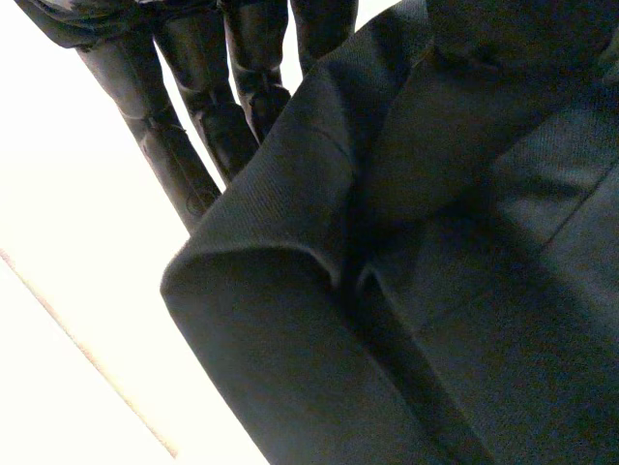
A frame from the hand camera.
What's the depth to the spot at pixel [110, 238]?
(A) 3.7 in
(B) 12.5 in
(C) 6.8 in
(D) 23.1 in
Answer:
D
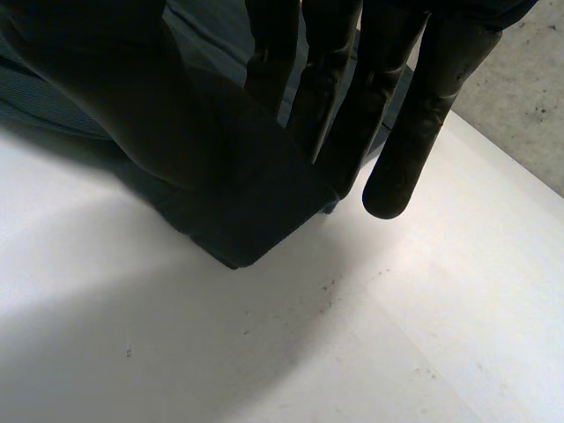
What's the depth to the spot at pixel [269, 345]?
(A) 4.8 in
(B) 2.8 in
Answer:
A
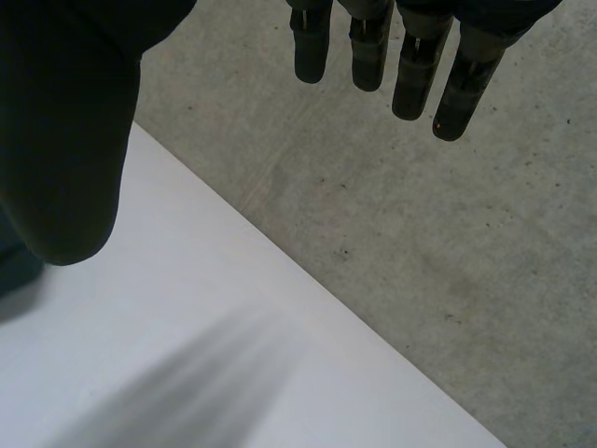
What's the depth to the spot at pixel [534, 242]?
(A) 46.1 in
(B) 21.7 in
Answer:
B
